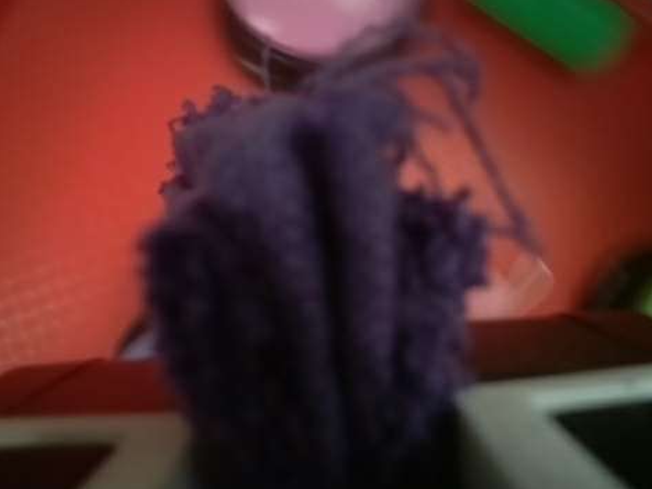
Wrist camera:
The z-distance from the camera to point 15,77 is 0.189 meters.
The camera is separated from point 424,97 by 0.191 meters.
From the viewpoint of this photo, point 620,115 is 0.192 meters away.
Point 551,84 sits 0.191 meters from the camera.
Judging by eye, point 540,145 is 0.191 meters from the camera.
Point 620,59 appears at a camera distance of 0.191 meters.
